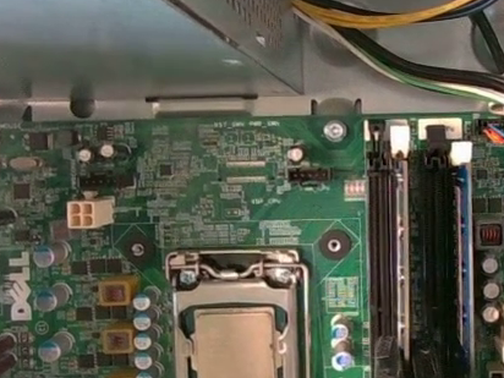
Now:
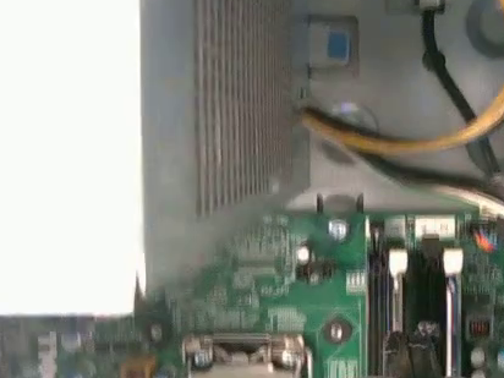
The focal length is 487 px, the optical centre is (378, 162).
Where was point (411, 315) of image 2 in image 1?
[416, 222]
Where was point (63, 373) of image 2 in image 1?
[36, 296]
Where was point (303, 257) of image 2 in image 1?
[297, 160]
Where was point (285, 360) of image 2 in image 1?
[279, 276]
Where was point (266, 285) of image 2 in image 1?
[256, 195]
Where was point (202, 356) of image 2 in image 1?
[188, 274]
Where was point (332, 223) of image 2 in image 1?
[327, 124]
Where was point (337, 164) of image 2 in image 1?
[332, 65]
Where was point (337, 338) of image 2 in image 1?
[335, 252]
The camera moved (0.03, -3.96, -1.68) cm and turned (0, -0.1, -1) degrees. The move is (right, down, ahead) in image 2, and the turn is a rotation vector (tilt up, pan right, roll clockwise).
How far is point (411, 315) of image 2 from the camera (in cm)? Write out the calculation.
Match in image 1: (416, 222)
Lens distortion: small
With the camera's turn undone = (416, 222) rotated by (0, 0.1, 1) degrees = (416, 223)
Parallax in y = 223 - 315 = -92 px
Pixels from centre = 223 - 162 = 61 px
Depth = (focal length · move down - pixels from centre · move ahead) / parallax = (487 · (-3.96) - 61 · (-1.68)) / (-92) = (-1928.52 - (-102.48)) / (-92) = -1826.04 / (-92) = 19.8 cm
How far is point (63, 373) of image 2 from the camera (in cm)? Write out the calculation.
Match in image 1: (36, 296)
Lens distortion: too large to triangulate
Estimated depth ≈ 20.3 cm
